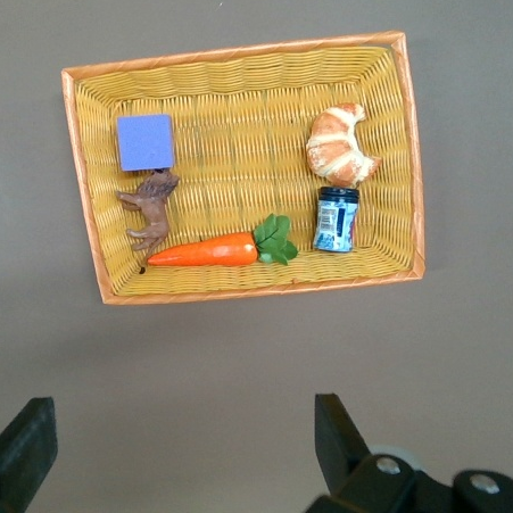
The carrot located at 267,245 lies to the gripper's right.
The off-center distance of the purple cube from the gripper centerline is 2.7 inches to the left.
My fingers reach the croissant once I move 6.1 inches to the right, 4.5 inches up and 14.5 inches forward.
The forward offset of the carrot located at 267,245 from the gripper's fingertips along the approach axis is 15.3 inches.
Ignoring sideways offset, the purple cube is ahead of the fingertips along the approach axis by 14.1 inches.
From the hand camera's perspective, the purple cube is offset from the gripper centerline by 5.6 inches up.
